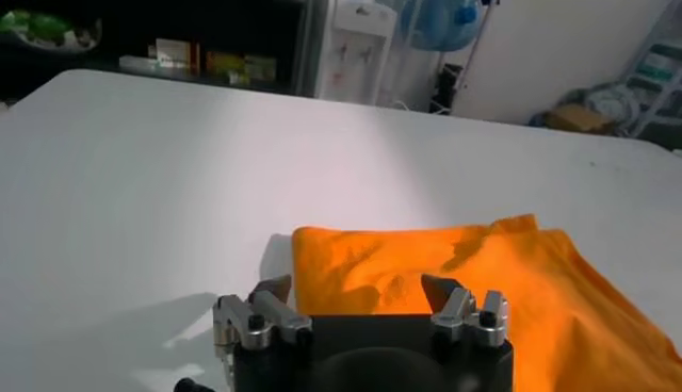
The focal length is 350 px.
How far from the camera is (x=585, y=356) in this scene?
23.4 centimetres

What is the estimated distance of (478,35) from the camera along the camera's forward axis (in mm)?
1554

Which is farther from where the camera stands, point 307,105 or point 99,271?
point 307,105

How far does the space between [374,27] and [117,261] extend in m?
1.405

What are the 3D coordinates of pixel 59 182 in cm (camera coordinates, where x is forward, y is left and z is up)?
(30.8, 25.4, 1.5)

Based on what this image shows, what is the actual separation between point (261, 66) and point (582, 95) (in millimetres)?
2051

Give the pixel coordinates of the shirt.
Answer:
[480,289]

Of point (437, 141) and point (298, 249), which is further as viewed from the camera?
point (437, 141)

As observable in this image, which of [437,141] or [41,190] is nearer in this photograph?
[41,190]

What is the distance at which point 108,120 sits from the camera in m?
0.411

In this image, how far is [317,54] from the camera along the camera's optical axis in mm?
1473

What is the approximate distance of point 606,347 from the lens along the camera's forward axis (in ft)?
0.784

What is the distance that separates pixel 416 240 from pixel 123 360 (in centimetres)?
23.0

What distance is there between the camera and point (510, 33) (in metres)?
1.960

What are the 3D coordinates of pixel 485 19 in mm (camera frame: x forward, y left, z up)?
(1523, -620, 787)

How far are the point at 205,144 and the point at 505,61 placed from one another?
2120 millimetres

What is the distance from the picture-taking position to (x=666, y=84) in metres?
2.096

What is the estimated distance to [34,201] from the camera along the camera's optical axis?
0.930ft
